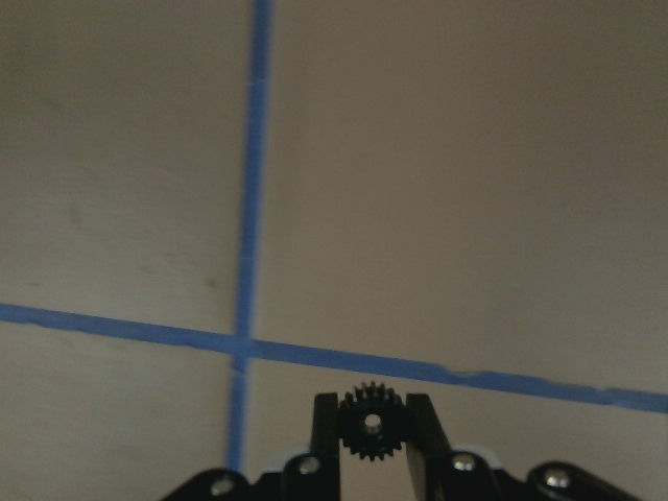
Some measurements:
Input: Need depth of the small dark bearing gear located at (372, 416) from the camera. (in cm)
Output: 15.0
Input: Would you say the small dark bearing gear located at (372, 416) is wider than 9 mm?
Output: Yes.
